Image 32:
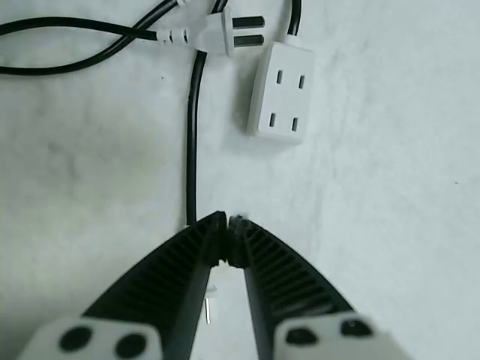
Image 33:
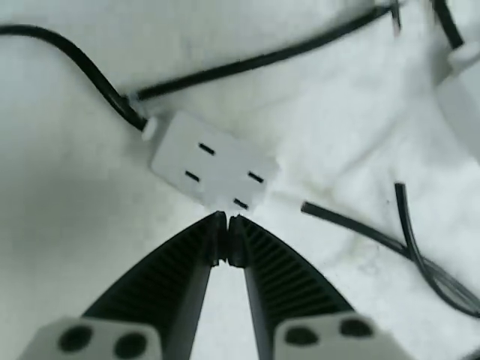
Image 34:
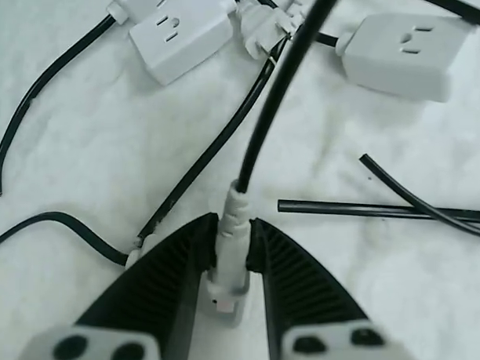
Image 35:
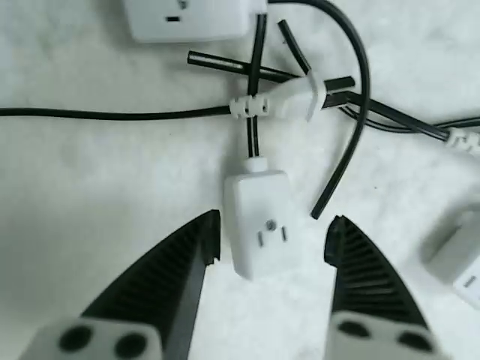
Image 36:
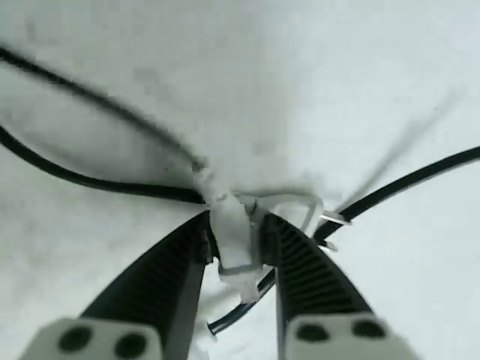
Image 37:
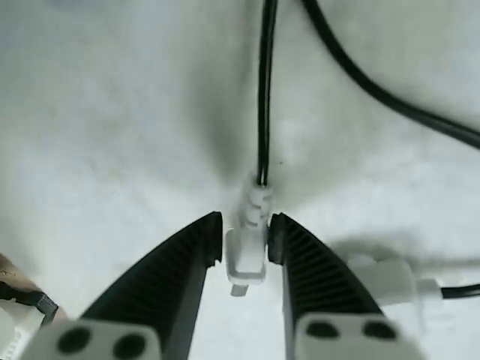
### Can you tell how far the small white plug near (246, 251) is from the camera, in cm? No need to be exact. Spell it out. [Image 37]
twelve centimetres

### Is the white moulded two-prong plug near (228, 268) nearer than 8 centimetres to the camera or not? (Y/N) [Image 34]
N

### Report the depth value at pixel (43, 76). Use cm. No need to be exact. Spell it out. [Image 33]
fourteen centimetres

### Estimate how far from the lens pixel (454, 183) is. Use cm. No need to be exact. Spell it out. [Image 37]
eleven centimetres

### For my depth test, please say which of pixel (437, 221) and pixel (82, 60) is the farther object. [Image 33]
pixel (437, 221)

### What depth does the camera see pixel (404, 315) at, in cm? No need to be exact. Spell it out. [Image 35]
eight centimetres

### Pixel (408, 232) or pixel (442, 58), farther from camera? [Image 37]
pixel (408, 232)

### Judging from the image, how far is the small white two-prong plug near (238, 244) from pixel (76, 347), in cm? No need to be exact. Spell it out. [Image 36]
six centimetres

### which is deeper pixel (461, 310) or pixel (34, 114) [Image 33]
pixel (461, 310)

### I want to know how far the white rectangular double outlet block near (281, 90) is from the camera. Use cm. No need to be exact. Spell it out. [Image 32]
seventeen centimetres

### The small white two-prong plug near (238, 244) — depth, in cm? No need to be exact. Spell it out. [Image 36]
twelve centimetres

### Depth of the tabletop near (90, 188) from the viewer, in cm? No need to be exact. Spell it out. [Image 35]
seventeen centimetres

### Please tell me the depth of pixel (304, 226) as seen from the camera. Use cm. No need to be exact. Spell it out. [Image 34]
sixteen centimetres

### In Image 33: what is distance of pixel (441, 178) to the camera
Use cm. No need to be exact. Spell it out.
sixteen centimetres

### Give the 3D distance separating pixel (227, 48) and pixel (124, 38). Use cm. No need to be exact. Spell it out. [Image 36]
three centimetres

